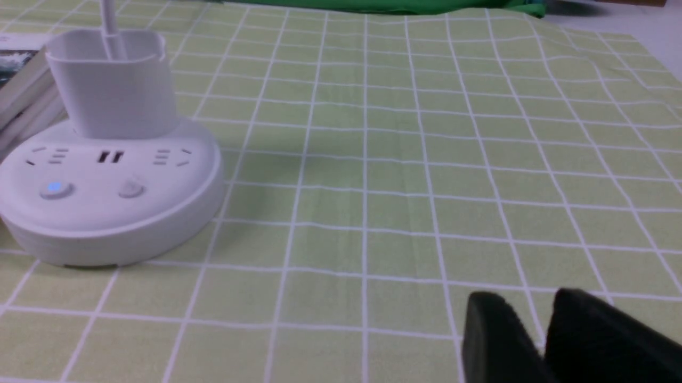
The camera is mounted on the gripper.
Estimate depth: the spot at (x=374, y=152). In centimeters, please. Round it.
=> 38
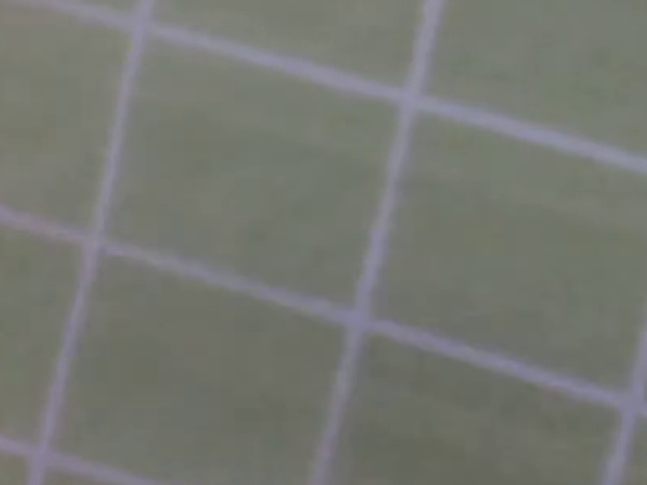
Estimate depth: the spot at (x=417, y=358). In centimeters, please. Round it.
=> 24
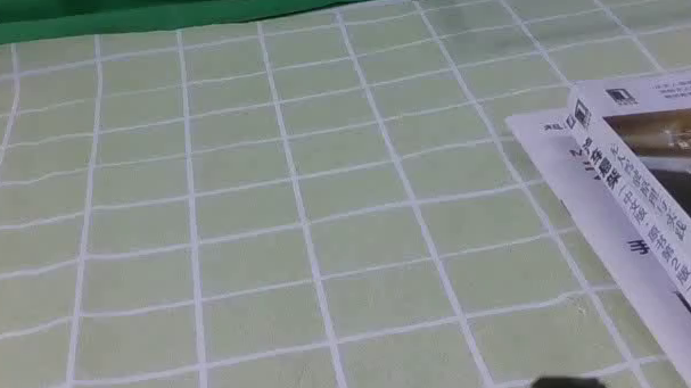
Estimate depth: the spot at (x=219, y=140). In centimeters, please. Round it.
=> 49
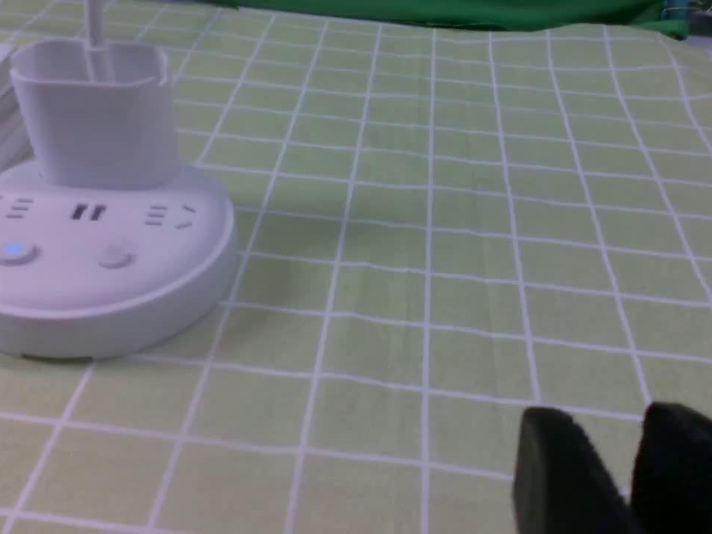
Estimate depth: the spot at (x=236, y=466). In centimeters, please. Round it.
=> 25
